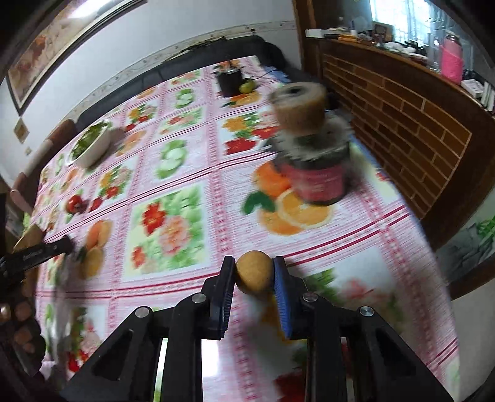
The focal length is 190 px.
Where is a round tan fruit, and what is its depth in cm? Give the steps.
Position in the image: (254, 274)
Opposite edges: (253, 250), (257, 293)
Span in the image = sqrt((257 - 253)^2 + (293 - 250)^2) = 43 px
Physical span: about 2.6 cm
Distance = focal length * physical span / span in the image = 190 * 2.6 / 43 = 11.5 cm
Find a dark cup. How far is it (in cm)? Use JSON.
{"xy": [229, 82], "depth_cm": 31.4}
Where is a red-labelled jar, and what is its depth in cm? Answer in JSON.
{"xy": [312, 173], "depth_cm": 12.1}
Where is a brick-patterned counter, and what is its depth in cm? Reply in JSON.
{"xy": [402, 124], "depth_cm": 49.3}
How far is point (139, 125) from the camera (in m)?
0.360
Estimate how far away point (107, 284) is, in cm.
14.5
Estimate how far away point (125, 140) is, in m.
0.338
